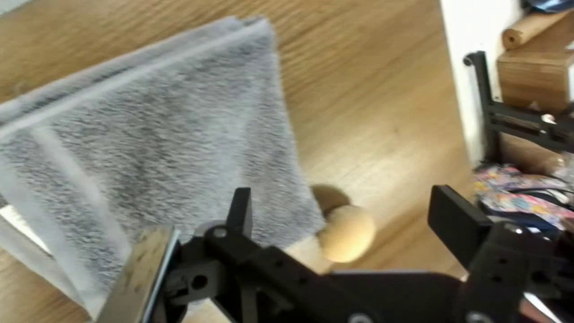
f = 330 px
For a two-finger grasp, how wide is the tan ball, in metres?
0.043 metres
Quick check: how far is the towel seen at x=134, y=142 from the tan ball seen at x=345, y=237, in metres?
0.176 metres
